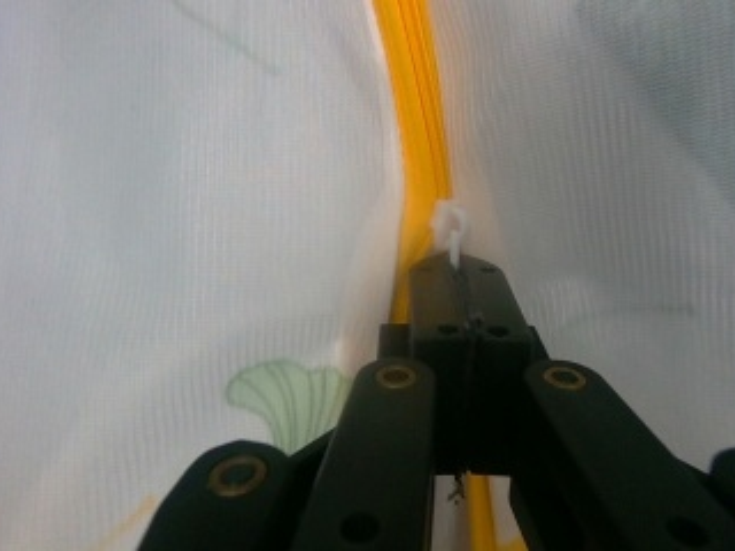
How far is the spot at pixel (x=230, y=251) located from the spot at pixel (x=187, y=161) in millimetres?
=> It comes to 26 mm.
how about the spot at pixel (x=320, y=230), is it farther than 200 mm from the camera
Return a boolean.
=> False
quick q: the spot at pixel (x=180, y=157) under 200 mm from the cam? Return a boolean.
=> True
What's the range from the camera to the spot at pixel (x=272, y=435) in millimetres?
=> The depth is 132 mm.
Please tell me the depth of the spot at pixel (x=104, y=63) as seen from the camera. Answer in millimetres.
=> The spot at pixel (x=104, y=63) sits about 129 mm away.
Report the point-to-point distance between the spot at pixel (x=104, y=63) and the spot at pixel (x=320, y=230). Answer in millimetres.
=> It comes to 69 mm.
